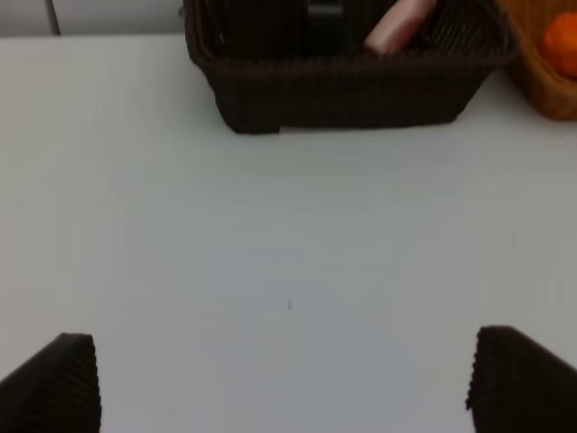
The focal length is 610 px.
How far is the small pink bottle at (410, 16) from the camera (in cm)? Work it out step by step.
True size ≈ 3.3 cm
Edges: (394, 4), (420, 24)
Size in the image = √((420 − 394)² + (24 − 4)²) = 33 px
Distance from the camera = focal length × true size / size in the image = 610 × 3.3 / 33 = 61.0 cm
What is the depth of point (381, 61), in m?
0.517
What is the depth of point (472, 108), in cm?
63.2
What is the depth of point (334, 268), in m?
0.492
